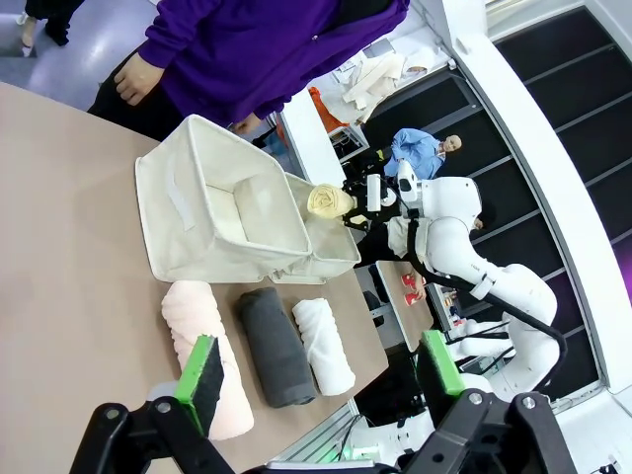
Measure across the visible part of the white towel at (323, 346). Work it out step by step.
Physical size ~ 20.8 cm
Opposite edges: (307, 300), (340, 393)
Size in pixels = sqrt((340 - 307)**2 + (393 - 300)**2) = 99 px
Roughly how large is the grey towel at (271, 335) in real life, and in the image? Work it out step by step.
Physical size ~ 20.1 cm
Opposite edges: (257, 289), (294, 404)
Size in pixels = sqrt((294 - 257)**2 + (404 - 289)**2) = 121 px
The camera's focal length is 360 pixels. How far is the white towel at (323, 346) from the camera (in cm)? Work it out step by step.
Distance = focal length * physical size / size in pixels = 360 * 20.8 / 99 = 75.6 cm
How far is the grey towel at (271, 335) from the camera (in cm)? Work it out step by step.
Distance = focal length * physical size / size in pixels = 360 * 20.1 / 121 = 59.8 cm
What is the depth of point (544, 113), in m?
3.555
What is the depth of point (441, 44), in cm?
401.5
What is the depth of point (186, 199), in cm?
47.5
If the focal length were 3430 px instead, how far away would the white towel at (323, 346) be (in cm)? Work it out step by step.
Distance = focal length * physical size / size in pixels = 3430 * 20.8 / 99 = 720.6 cm
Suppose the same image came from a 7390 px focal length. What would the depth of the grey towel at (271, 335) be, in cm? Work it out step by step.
Distance = focal length * physical size / size in pixels = 7390 * 20.1 / 121 = 1227.6 cm
